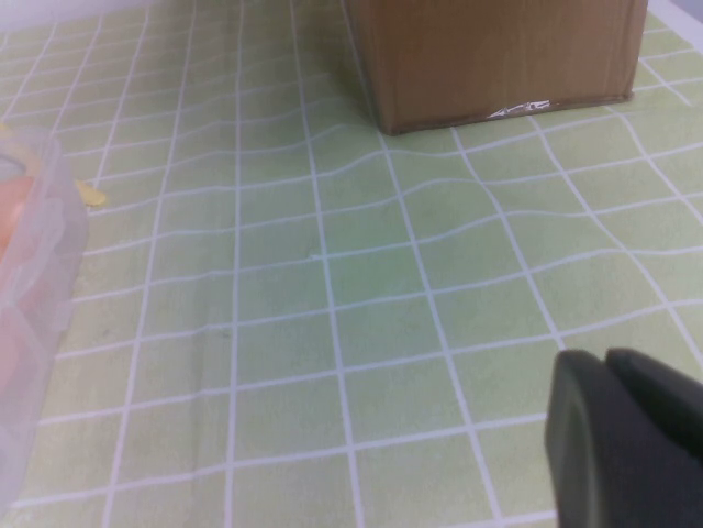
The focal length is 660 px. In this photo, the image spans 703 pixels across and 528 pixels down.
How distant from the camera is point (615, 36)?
15.72 inches

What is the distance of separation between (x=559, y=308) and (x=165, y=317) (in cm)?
19.4

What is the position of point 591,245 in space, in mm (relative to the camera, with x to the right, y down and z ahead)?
(123, -13, 330)

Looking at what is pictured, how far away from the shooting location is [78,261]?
38.5 centimetres

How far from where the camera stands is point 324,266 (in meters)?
0.35

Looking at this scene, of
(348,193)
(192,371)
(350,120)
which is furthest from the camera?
(350,120)

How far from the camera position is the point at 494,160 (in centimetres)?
39.7

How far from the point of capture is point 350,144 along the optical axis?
1.432 feet

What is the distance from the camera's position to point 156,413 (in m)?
0.30

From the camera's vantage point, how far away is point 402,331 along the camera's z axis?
30.7 centimetres

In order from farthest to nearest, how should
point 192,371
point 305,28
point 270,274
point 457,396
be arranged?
1. point 305,28
2. point 270,274
3. point 192,371
4. point 457,396

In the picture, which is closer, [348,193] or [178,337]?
[178,337]

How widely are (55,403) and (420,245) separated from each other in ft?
0.64

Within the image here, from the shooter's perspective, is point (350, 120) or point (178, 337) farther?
point (350, 120)

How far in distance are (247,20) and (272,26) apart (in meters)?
0.04

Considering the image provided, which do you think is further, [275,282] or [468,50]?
[468,50]

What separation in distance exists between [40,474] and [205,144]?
0.26 meters

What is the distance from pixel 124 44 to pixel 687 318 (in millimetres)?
551

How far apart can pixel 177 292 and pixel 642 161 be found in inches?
10.53

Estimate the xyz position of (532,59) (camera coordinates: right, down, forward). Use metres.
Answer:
(0.115, -0.129, 0.407)

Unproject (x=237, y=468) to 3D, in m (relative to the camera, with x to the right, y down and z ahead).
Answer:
(-0.042, 0.079, 0.268)

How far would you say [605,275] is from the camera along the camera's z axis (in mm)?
312

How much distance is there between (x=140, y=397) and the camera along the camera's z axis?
1.001 feet
